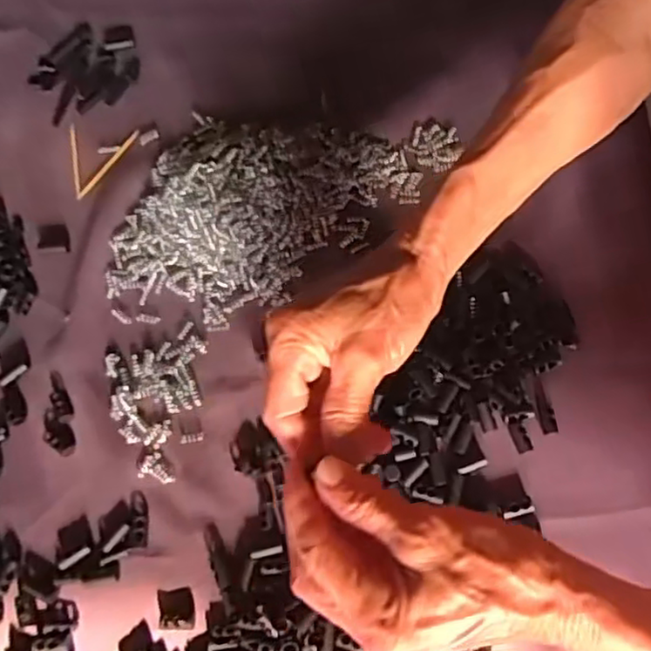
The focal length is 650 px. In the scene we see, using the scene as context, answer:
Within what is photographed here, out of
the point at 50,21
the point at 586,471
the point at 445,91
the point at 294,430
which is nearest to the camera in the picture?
the point at 294,430

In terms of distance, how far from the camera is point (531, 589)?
0.239m

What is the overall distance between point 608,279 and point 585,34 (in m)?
0.146

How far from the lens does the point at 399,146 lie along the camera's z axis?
43.2 centimetres

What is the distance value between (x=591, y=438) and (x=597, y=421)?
1.1 cm

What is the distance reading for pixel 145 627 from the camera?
14.28 inches

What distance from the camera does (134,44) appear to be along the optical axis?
48.4cm

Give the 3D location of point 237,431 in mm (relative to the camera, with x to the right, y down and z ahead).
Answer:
(-51, 63, 389)

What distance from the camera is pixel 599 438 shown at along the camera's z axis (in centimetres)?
36.0

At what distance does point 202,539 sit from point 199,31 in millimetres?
351

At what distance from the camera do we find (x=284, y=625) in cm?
34.0

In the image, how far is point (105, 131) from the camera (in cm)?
46.4

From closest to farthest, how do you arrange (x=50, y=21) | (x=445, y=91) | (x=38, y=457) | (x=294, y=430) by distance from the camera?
1. (x=294, y=430)
2. (x=38, y=457)
3. (x=445, y=91)
4. (x=50, y=21)

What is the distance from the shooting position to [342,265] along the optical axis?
41.5cm

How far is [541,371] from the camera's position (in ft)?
1.226

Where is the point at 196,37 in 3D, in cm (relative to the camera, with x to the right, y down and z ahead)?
(-9.2, -20.8, 47.5)

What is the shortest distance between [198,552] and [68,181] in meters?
0.257

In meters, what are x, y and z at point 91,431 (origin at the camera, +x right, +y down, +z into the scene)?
(-0.136, 0.062, 0.397)

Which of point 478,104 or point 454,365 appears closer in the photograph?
point 454,365

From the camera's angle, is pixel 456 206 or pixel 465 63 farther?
pixel 465 63

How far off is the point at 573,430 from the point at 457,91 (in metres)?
0.243

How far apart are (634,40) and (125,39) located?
0.349 meters

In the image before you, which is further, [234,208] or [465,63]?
[465,63]
